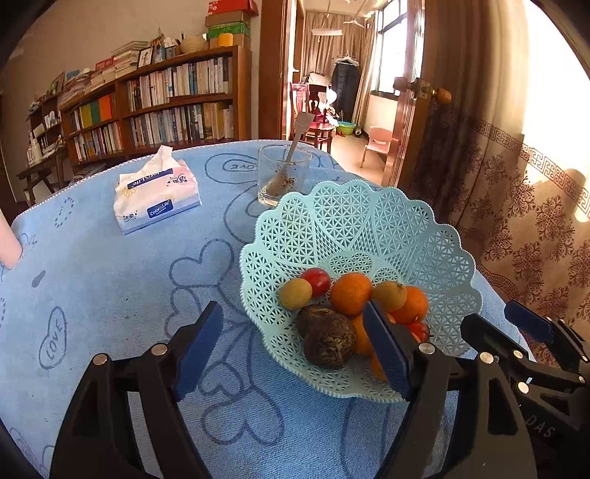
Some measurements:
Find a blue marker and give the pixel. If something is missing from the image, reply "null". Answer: null
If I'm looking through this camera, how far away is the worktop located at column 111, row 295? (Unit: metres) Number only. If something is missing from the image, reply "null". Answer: 0.184
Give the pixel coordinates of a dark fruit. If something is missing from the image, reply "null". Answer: column 328, row 346
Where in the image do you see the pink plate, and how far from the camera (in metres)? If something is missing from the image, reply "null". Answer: null
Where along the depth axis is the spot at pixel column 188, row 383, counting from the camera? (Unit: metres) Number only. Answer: 0.063
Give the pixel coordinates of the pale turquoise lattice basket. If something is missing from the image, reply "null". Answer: column 369, row 228
